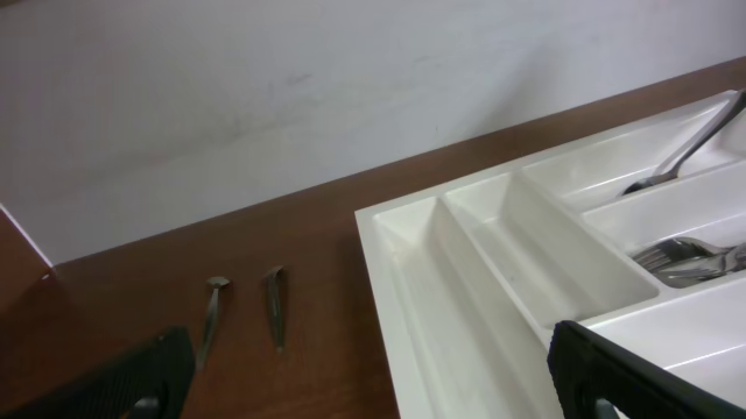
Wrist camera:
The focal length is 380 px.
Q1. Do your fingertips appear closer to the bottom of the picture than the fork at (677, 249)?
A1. Yes.

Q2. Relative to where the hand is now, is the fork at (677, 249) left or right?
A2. Right.

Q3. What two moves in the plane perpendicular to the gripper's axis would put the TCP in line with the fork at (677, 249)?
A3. 0.241 m to the right; 0.086 m down.

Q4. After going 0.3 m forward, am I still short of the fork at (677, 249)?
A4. No.

